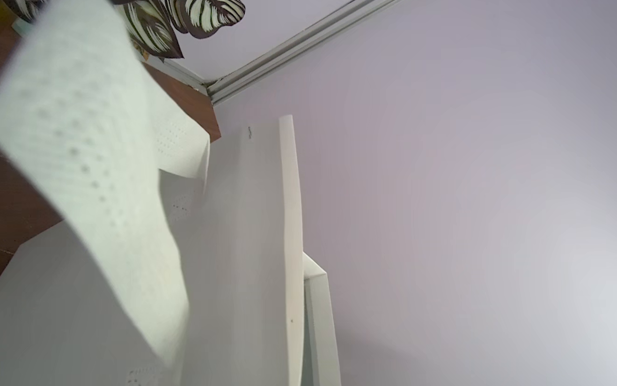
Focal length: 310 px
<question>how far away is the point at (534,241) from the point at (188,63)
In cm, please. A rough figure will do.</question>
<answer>75 cm</answer>
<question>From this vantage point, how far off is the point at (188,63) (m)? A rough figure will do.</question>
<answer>0.71 m</answer>
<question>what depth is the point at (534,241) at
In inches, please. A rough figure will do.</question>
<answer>23 in</answer>
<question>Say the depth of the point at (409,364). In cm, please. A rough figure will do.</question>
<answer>62 cm</answer>
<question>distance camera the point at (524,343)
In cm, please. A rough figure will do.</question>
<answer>55 cm</answer>
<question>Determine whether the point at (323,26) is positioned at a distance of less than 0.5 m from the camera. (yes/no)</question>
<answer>no</answer>
